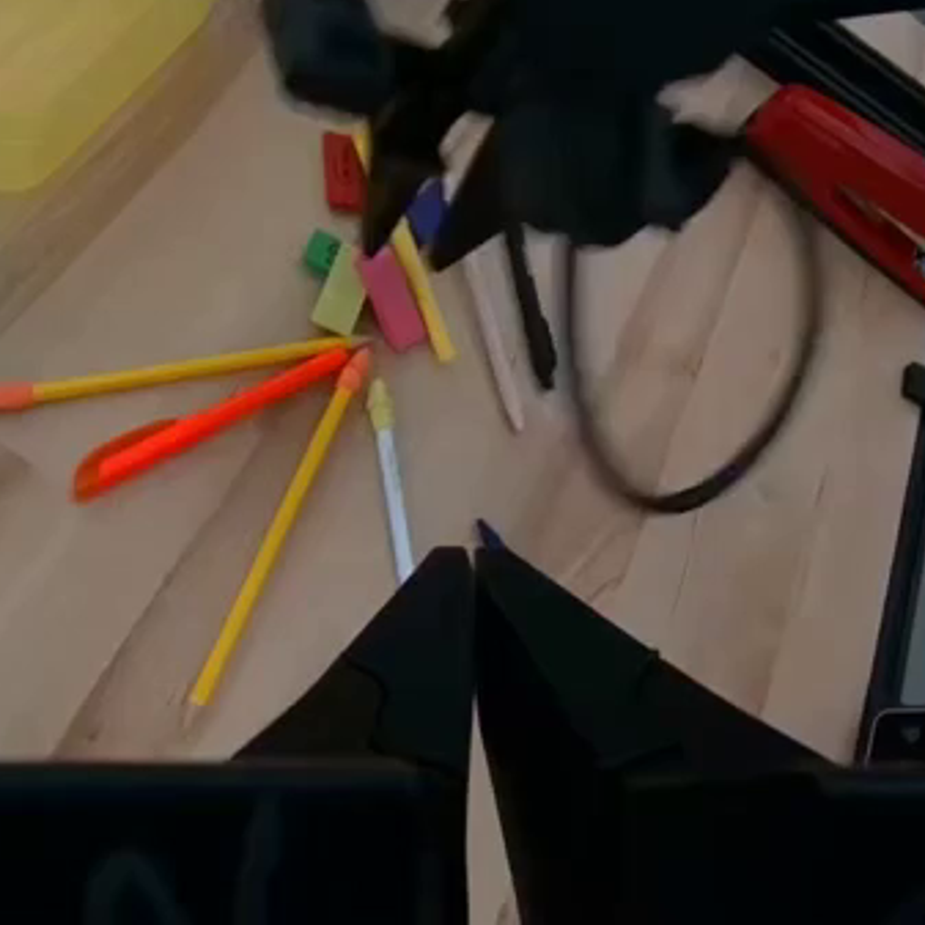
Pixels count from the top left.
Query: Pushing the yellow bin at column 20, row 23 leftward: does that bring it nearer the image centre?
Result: no
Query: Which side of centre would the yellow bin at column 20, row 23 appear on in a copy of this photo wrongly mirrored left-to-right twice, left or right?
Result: left
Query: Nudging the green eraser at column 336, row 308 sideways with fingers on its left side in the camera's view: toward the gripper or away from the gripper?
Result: toward the gripper
